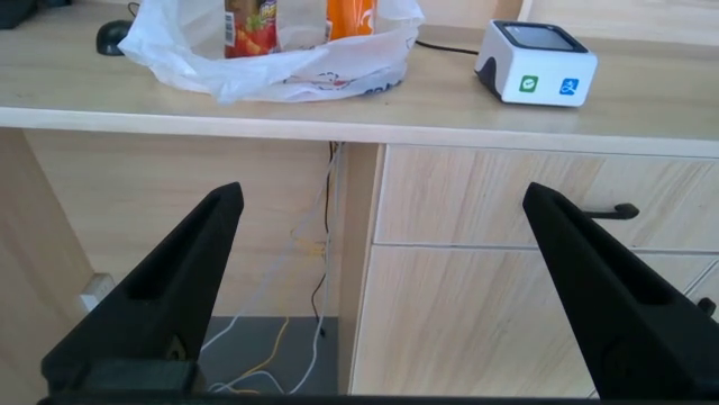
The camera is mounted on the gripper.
Operator: Could you check if the orange-label bottle located at (x=351, y=17) is to the left or right of the white barcode scanner in this image?
Robot: left
Operator: Which horizontal direction does the white barcode scanner take toward the white shopping bag located at (x=281, y=62) in this image, right or left?
Robot: left
Operator: For a robot that picked up the red-label bottle located at (x=249, y=26), which way would it carry it to reach the white barcode scanner, left or right in the frame?
Robot: right
Operator: Based on the image, is the white barcode scanner more than 29cm across? True or false?
Robot: false
